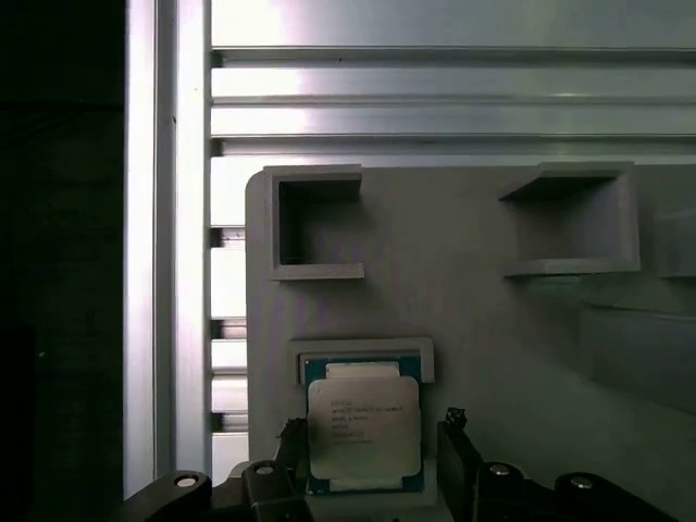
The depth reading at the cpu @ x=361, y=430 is 16.4 centimeters.
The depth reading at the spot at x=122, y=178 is 102.3 centimeters.
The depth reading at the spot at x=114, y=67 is 102.7 centimeters.
